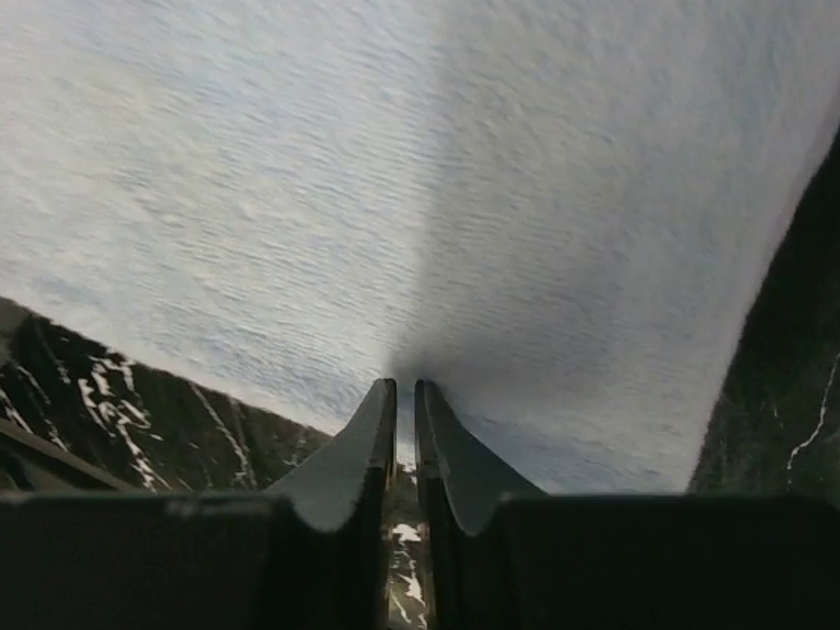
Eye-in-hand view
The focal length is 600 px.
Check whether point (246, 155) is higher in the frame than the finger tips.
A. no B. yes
B. yes

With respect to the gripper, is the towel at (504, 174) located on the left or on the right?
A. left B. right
B. right

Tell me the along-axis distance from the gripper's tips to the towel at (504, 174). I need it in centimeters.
1.7cm

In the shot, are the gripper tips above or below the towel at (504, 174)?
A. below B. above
A. below

